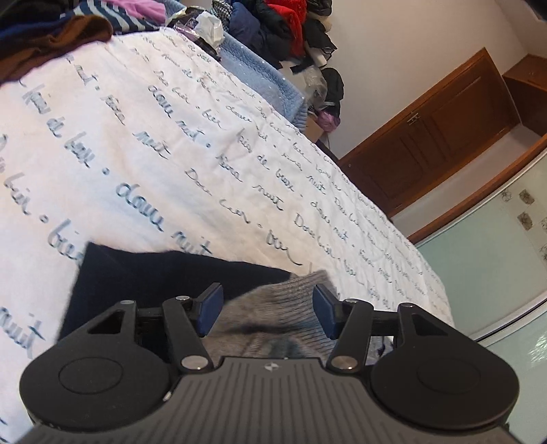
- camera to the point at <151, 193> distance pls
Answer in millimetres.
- That's 194 mm.
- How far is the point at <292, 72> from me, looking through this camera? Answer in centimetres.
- That's 150.6 cm.
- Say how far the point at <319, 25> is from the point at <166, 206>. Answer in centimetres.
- 186.9 cm
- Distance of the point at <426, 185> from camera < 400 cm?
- yep
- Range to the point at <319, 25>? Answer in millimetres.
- 1342 mm, roughly.
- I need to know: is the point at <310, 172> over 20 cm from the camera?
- yep
